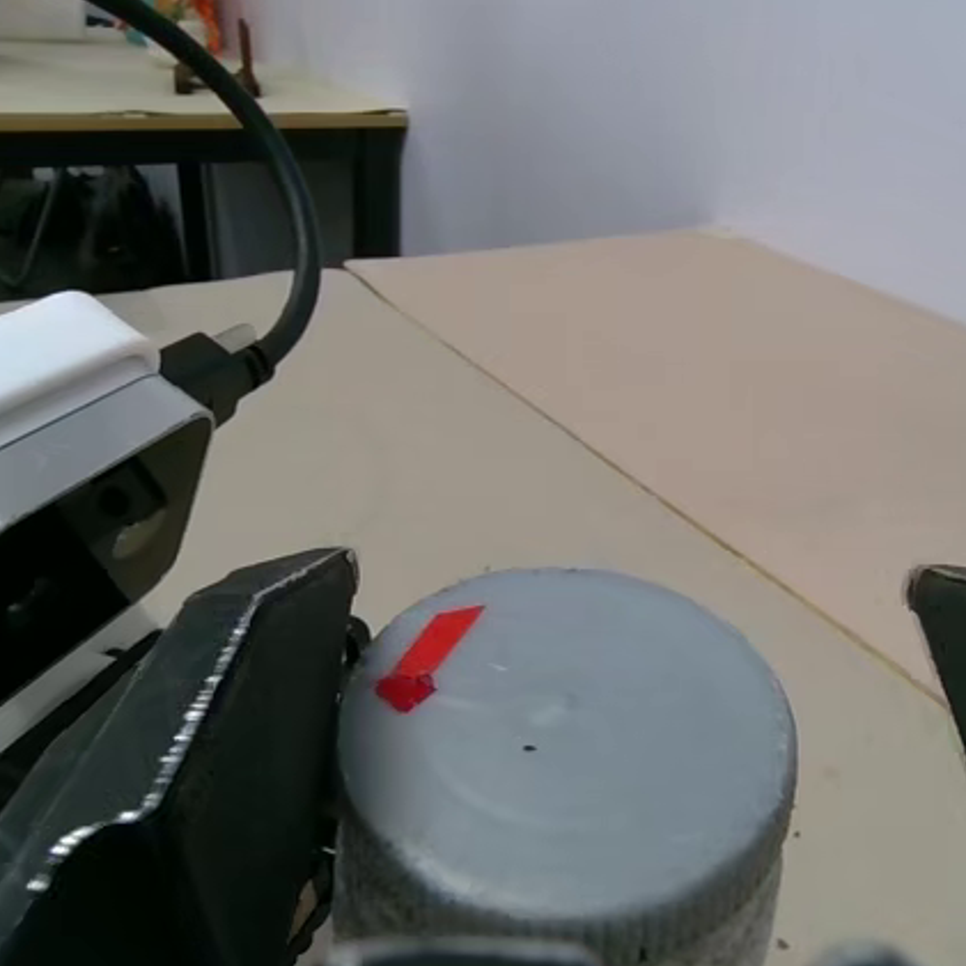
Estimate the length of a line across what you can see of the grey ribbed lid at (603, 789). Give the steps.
Actual span: about 4.3 cm
Edges: (337, 745), (790, 820)
Span in pixels = sqrt((790 - 337)^2 + (820 - 745)^2) = 459 px
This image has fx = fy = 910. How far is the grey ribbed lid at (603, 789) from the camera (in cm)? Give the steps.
Depth = focal length * actual span / span in pixels = 910 * 4.3 / 459 = 8.5 cm
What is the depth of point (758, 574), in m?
0.381
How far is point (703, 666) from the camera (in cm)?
9.5
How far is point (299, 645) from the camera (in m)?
0.080
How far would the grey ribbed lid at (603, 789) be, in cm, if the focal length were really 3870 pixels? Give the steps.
Depth = focal length * actual span / span in pixels = 3870 * 4.3 / 459 = 36.3 cm
